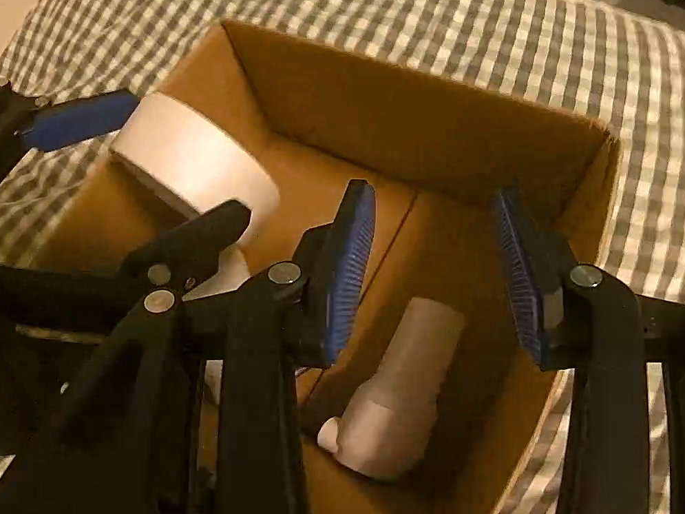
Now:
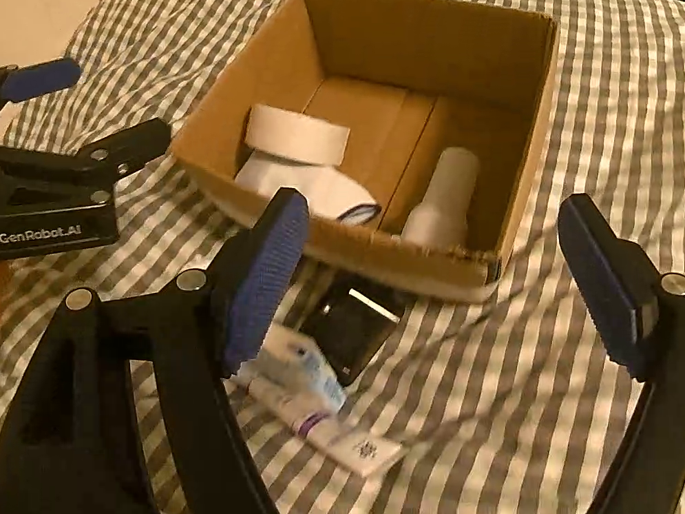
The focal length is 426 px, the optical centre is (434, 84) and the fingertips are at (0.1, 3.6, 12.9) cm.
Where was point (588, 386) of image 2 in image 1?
out of view
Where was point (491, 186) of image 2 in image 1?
[478, 360]
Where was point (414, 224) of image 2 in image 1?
[358, 418]
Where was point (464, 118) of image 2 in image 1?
[455, 227]
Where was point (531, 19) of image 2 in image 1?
[573, 119]
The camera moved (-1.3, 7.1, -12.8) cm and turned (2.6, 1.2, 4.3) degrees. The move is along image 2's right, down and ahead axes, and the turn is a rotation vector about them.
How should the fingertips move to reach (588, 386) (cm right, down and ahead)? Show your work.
Match in image 1: out of view, so can't triangulate
Depth by eye: about 18.1 cm
Right of the camera: about 8.6 cm
Down from the camera: about 16.8 cm
From the fingertips = (right, down, depth) - fingertips = (8.6, 16.8, 18.1) - (0.1, 3.6, 12.9) = (8.5, 13.2, 5.2) cm
Between the fingers? no
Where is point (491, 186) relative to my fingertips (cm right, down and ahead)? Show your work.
Match in image 1: (478, 360)
Lens distortion: too large to triangulate
Depth by eye: about 32.9 cm
Right of the camera: about 4.5 cm
Down from the camera: about 8.1 cm
From the fingertips = (right, down, depth) - fingertips = (4.5, 8.1, 32.9) - (0.1, 3.6, 12.9) = (4.4, 4.5, 20.0) cm
Between the fingers? no
